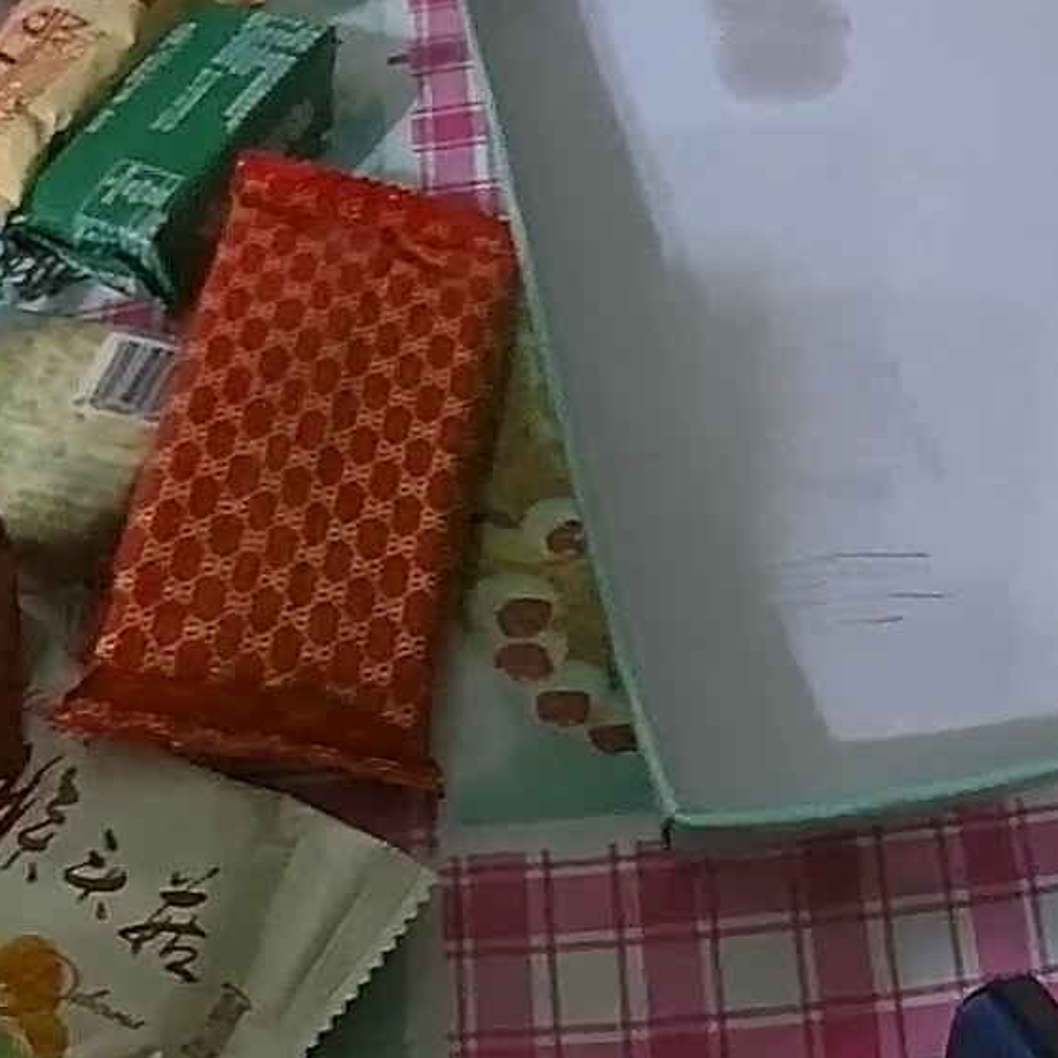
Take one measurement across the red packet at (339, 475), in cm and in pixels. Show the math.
Real size ≈ 5.5 cm
Edges: (158, 440), (472, 502)
Size in the image = √((472 − 158)² + (502 − 440)²) = 320 px
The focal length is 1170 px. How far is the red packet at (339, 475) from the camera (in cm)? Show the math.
Depth = focal length × real size / size in the image = 1170 × 5.5 / 320 = 20.1 cm
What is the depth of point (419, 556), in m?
0.193
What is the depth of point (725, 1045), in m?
0.167
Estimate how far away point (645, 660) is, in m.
0.191
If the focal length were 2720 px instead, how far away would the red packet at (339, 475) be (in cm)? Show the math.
Depth = focal length × real size / size in the image = 2720 × 5.5 / 320 = 46.8 cm
